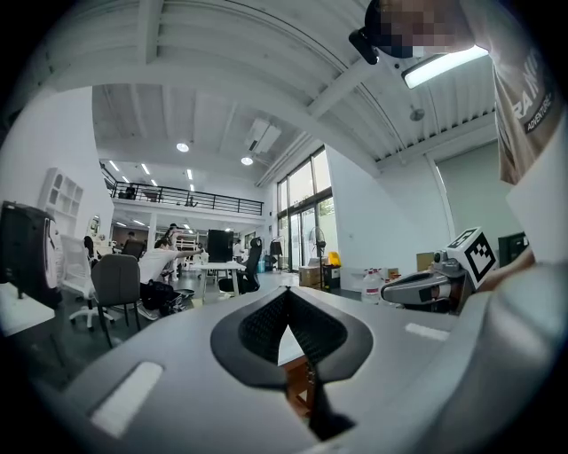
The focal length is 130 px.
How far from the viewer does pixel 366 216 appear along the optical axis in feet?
8.293

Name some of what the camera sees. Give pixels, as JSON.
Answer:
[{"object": "cabinet", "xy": [305, 382]}]

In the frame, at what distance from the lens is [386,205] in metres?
2.183

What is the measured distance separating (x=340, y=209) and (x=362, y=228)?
74.8 centimetres

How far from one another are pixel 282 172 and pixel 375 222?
178.40 inches

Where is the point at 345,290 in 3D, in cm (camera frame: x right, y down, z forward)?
(128.5, 144.0, 251.8)

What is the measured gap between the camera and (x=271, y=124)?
3.930 m

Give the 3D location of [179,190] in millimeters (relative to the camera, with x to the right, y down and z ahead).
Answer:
(-4700, -1460, 4971)

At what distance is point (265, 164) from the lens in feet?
19.442

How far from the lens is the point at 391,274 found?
184.7 cm

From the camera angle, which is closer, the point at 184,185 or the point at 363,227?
the point at 363,227

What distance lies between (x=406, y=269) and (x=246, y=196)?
22.355 feet

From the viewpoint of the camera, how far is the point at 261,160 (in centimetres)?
572.5

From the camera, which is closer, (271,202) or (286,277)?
(286,277)

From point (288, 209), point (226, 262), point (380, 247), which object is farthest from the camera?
point (288, 209)

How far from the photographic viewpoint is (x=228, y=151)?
533.0 centimetres

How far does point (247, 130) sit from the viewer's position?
4419mm

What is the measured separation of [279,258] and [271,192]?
3225 millimetres
